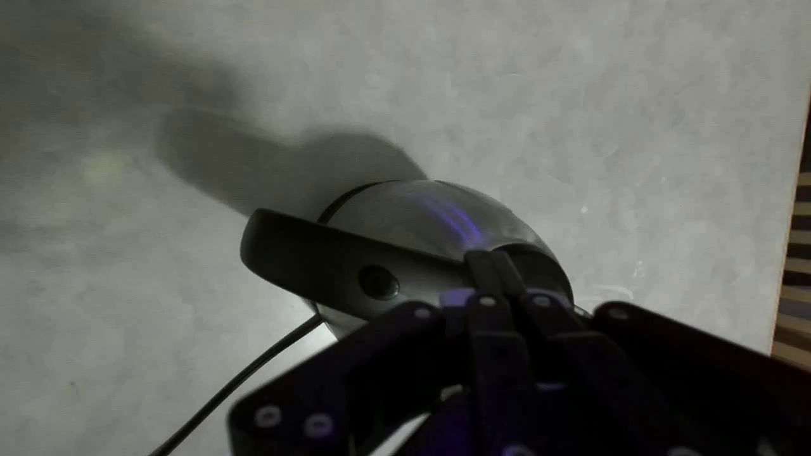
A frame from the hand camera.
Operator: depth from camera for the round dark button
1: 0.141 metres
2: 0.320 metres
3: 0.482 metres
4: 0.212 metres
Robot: 4
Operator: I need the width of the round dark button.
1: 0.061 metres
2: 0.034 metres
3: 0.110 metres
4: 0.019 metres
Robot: 4
